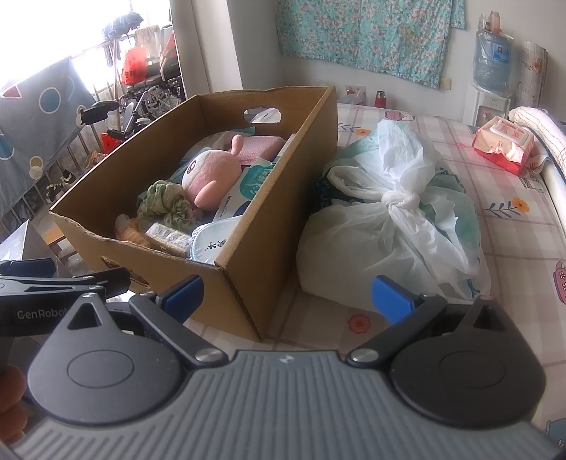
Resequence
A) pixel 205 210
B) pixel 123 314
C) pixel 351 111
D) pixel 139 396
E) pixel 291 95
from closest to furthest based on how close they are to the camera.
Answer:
pixel 139 396 < pixel 123 314 < pixel 205 210 < pixel 291 95 < pixel 351 111

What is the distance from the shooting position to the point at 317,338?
22.0 cm

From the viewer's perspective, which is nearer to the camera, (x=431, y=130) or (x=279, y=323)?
(x=279, y=323)

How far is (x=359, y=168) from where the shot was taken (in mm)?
259

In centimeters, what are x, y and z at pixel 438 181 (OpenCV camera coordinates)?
(15.9, -4.3, 24.7)

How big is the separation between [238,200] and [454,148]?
1.634ft

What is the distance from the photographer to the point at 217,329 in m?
0.234

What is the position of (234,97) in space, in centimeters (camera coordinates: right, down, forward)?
(-11.6, -26.9, 51.4)

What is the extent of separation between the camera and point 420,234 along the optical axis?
0.198 metres

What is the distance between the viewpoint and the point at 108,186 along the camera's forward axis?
0.342 metres

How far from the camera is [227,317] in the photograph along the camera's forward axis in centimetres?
20.2

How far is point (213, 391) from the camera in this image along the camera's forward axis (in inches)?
1.75

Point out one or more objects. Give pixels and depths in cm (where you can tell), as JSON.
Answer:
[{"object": "pink plush toy", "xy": [212, 173], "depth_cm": 33.1}, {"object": "rolled towel", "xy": [537, 124]}, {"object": "green scrunchie", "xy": [162, 202], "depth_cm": 31.8}, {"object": "red wipes pack", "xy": [502, 145], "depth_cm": 39.7}, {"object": "knotted white plastic bag", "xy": [392, 215], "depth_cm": 21.0}]

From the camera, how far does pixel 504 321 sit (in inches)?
2.47

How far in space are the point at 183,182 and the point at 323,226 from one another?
0.689 ft

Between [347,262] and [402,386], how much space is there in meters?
0.170

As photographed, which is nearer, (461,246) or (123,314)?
(123,314)

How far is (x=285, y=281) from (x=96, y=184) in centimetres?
31.6
